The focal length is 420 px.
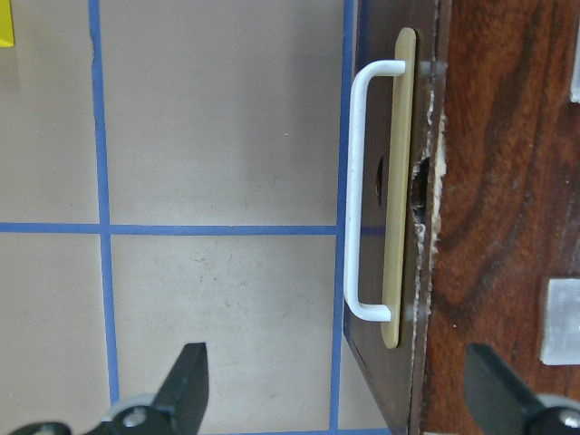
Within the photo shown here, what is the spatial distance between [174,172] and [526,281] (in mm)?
324

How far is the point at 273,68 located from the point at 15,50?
0.241 meters

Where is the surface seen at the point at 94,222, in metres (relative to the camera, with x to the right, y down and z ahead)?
(-0.205, 0.006, 0.428)

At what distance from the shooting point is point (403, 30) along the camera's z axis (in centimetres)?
26.5

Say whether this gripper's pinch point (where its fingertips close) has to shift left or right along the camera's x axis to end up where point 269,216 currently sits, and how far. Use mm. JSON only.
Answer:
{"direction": "left", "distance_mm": 40}

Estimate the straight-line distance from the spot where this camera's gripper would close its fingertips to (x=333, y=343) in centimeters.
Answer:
33.0

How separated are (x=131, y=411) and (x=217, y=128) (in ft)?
1.160

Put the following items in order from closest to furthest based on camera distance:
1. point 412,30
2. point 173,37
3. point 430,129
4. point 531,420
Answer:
point 531,420
point 430,129
point 412,30
point 173,37

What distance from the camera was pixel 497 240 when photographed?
0.776 ft

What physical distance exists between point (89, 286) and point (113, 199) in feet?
0.316

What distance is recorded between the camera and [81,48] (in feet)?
1.308

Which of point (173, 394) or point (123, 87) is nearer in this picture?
point (173, 394)

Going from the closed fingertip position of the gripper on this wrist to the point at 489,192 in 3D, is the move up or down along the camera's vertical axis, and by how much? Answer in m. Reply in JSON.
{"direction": "up", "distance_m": 0.052}

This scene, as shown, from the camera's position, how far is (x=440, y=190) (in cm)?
22.9

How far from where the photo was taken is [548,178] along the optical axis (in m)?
0.233

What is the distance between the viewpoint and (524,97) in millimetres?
223

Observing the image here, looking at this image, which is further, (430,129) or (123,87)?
(123,87)

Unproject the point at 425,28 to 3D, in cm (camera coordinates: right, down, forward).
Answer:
(7.2, -10.6, 23.7)

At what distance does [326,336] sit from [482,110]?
31.7 centimetres

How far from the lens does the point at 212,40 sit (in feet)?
1.331

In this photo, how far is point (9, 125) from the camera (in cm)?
40.6

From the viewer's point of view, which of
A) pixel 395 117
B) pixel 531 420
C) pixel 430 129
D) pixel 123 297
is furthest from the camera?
pixel 123 297

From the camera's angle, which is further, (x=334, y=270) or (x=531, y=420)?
(x=334, y=270)

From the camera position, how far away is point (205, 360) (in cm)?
13.5

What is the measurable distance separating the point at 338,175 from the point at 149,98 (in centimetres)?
20.1

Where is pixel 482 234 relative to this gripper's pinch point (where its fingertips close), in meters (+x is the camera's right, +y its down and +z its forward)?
(0.091, -0.029, 0.076)

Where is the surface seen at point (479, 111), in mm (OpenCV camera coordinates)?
(96, -55, 222)
